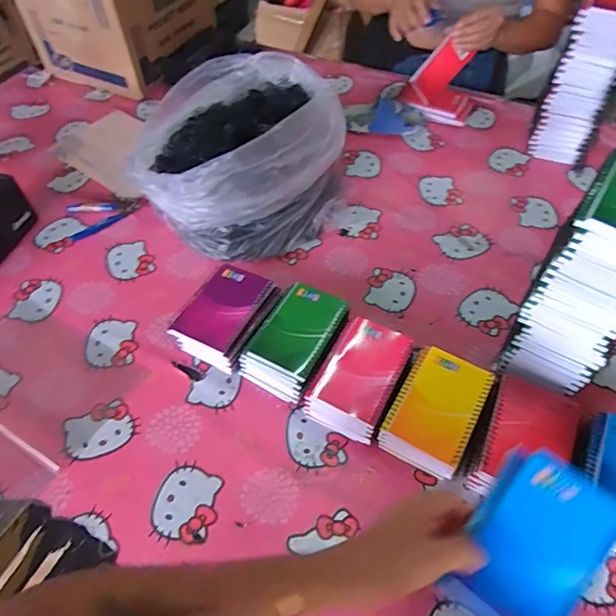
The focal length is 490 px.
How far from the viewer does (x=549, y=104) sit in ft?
2.854

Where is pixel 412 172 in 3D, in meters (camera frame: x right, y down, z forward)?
(0.199, -0.258, 0.931)

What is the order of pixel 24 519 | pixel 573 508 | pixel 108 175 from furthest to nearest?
pixel 108 175 > pixel 24 519 > pixel 573 508

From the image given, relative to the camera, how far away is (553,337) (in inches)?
21.58

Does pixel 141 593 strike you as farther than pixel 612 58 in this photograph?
No

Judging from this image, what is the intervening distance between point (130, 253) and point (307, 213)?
0.298m

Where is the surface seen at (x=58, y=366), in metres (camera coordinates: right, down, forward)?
(-0.344, 0.081, 0.673)

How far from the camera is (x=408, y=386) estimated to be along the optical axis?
1.922 ft

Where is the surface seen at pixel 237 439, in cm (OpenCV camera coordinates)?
(-8.7, 16.2, 60.1)

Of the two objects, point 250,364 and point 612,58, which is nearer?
point 250,364

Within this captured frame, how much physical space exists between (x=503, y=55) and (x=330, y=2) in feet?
4.883

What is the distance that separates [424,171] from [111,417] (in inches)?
27.29

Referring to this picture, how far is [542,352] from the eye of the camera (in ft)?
1.902

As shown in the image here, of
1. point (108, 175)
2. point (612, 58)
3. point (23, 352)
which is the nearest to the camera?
point (23, 352)

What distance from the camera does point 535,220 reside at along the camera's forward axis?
0.835 metres

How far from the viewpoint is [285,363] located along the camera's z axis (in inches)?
24.45

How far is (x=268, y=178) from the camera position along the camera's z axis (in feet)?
2.372

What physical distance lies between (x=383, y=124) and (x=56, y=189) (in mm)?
653

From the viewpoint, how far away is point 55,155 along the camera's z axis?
1009mm

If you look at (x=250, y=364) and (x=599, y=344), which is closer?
(x=599, y=344)

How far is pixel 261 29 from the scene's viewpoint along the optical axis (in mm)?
2534

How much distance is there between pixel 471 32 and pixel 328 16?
168.8 centimetres

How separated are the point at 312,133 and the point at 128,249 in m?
0.356
